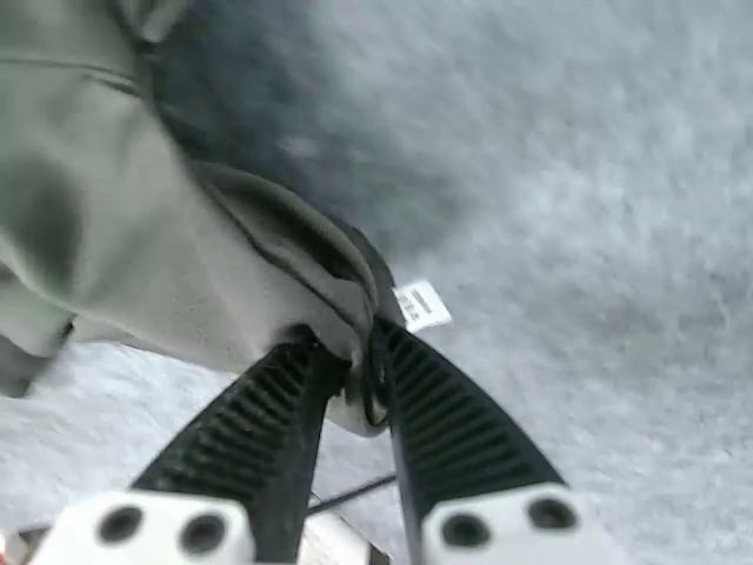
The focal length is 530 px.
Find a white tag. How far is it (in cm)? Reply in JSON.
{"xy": [420, 304], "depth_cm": 19.8}
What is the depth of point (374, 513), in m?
0.277
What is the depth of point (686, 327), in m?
0.191
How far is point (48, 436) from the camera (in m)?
0.282
